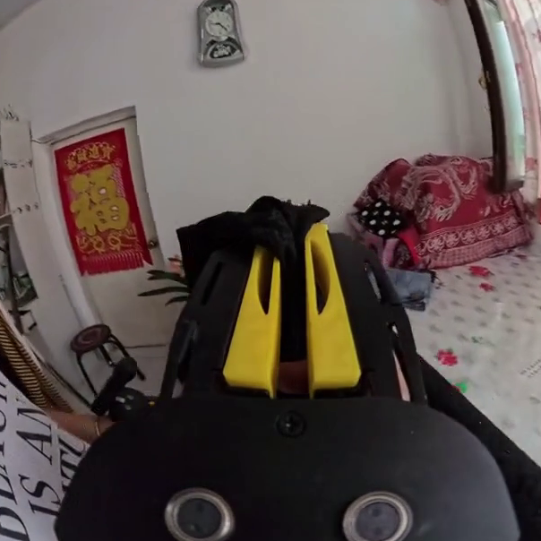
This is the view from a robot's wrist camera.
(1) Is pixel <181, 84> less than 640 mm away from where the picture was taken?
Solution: no
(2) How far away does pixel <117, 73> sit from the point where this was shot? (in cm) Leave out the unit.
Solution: 131.0
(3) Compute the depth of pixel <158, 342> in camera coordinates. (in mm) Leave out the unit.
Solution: 2535
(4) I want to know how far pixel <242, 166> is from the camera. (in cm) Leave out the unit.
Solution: 171.0
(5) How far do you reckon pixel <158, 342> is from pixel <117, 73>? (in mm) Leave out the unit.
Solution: 2537
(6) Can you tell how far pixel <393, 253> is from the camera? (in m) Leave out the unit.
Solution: 1.597
